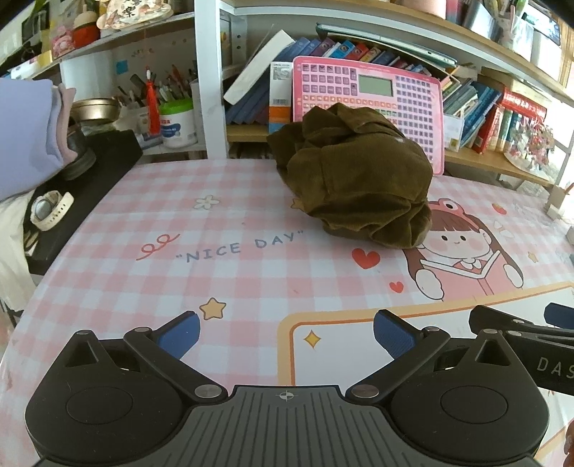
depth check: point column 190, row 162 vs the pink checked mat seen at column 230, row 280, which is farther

point column 190, row 162

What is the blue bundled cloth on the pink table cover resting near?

The bundled cloth is brown, not blue, and it rests near the pink panel with a grid of buttons.

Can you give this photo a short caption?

Crumpled cloth on a cartoon-print table

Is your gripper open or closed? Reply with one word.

Open

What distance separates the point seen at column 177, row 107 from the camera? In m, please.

0.486

